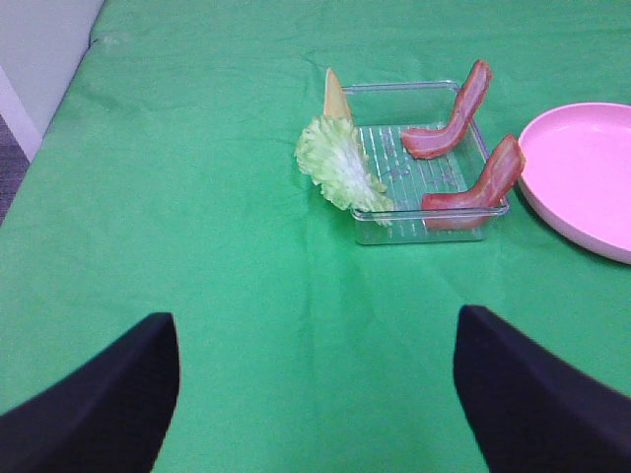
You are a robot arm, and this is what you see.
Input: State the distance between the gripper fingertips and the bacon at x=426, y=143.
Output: 44.1 cm.
